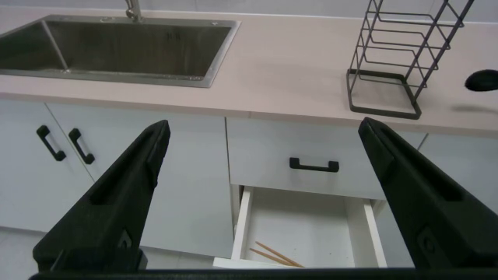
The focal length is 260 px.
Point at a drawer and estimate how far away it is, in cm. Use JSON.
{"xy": [315, 226], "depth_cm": 71.5}
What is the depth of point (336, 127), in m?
0.462
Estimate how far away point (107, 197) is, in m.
0.083
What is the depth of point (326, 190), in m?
0.588
